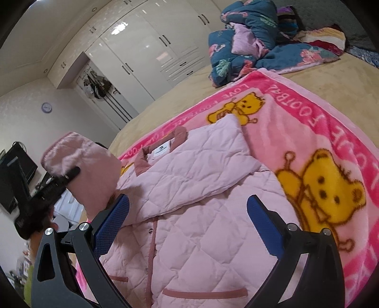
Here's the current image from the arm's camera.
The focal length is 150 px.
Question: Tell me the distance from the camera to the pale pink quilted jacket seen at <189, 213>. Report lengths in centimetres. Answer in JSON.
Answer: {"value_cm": 26.9}

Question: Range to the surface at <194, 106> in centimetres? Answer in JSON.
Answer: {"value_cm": 69.1}

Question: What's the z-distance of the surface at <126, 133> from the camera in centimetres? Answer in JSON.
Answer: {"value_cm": 131.9}

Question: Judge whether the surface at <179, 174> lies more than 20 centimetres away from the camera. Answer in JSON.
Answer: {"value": true}

